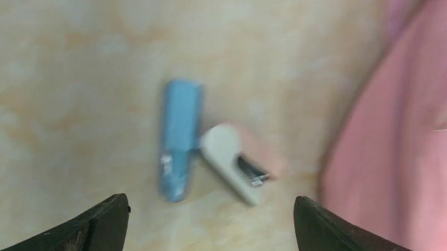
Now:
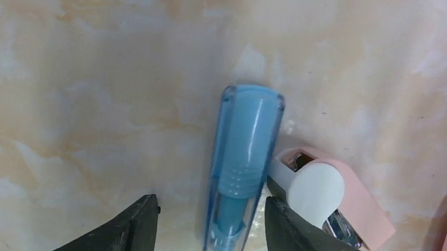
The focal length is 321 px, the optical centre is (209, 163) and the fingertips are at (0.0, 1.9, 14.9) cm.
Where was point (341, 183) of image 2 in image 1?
[238, 134]
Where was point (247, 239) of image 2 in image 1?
[190, 185]
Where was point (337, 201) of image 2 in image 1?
[238, 141]
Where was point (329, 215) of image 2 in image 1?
[234, 156]
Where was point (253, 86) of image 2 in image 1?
[183, 81]
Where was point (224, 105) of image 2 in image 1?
[167, 96]
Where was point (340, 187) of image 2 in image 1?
[237, 137]
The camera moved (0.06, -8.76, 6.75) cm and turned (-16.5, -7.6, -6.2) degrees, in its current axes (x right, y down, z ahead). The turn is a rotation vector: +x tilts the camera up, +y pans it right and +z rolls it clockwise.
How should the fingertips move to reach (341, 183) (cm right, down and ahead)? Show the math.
Same point in image 1: (238, 134)
Lens distortion: small
Corrected for the turn = (238, 134) rotated by (16.5, 7.6, 6.2) degrees = (294, 40)
Parallax in y = 40 − 183 = -143 px
Pixels from centre = 40 − 163 = -123 px
Depth = (focal length × move down − pixels from centre × move ahead) / parallax = (321 × (-8.76) − (-123) × 6.75) / (-143) = (-2811.96 − (-830.25)) / (-143) = -1981.71 / (-143) = 13.9 cm
Right of the camera = (x − centre x) × depth / focal length = (341 − 209) × 13.9 / 321 = 5.7 cm
Down from the camera = (y − centre y) × depth / focal length = (183 − 163) × 13.9 / 321 = 0.9 cm
From the fingertips = (right, down, depth) − fingertips = (5.7, 0.9, 13.9) − (0.0, 1.9, 14.9) = (5.7, -1.0, -1.0) cm
Is that point where the fingertips would close? no
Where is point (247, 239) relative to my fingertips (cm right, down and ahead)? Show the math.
Same point in image 1: (190, 185)
Lens distortion: small
Corrected for the turn = (190, 185) rotated by (16.5, 7.6, 6.2) degrees = (236, 91)
Parallax in y = 91 − 239 = -148 px
Pixels from centre = 91 − 163 = -72 px
Depth = (focal length × move down − pixels from centre × move ahead) / parallax = (321 × (-8.76) − (-72) × 6.75) / (-148) = (-2811.96 − (-486)) / (-148) = -2325.96 / (-148) = 15.7 cm
Right of the camera = (x − centre x) × depth / focal length = (247 − 209) × 15.7 / 321 = 1.9 cm
Down from the camera = (y − centre y) × depth / focal length = (239 − 163) × 15.7 / 321 = 3.7 cm
From the fingertips = (right, down, depth) − fingertips = (1.9, 3.7, 15.7) − (0.0, 1.9, 14.9) = (1.9, 1.8, 0.8) cm
Is that point where the fingertips would close? maybe
